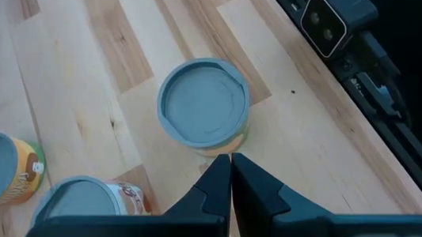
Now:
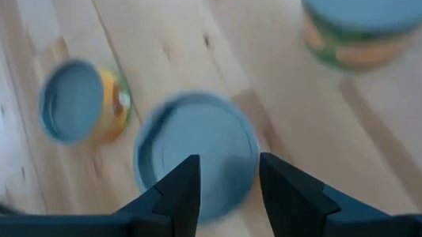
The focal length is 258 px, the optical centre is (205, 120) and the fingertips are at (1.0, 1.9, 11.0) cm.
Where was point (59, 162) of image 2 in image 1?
out of view
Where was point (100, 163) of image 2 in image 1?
[8, 221]
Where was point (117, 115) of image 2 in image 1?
[29, 181]
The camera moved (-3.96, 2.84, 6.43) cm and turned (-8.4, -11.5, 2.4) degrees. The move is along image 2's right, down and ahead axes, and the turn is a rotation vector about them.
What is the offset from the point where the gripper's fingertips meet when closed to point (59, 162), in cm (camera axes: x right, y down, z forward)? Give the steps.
Match in image 1: out of view, so can't triangulate
Depth ≈ 22.9 cm
Right of the camera ≈ -13.1 cm
Down from the camera ≈ 3.8 cm
From the fingertips = (right, down, depth) − fingertips = (-13.1, 3.8, 22.9) − (1.0, 1.9, 11.0) = (-14.1, 1.9, 11.9) cm
Between the fingers? no
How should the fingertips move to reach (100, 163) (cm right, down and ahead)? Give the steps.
Match in image 1: (8, 221)
Lens distortion: small, but there's too little parallax to triangulate reliably
Depth ≈ 21.3 cm
Right of the camera = (x − centre x) × depth ÷ focal length = (100 − 205) × 21.3 ÷ 258 = -8.7 cm
Down from the camera = (y − centre y) × depth ÷ focal length = (163 − 120) × 21.3 ÷ 258 = 3.5 cm
From the fingertips = (right, down, depth) − fingertips = (-8.7, 3.5, 21.3) − (1.0, 1.9, 11.0) = (-9.7, 1.6, 10.3) cm
Between the fingers? no
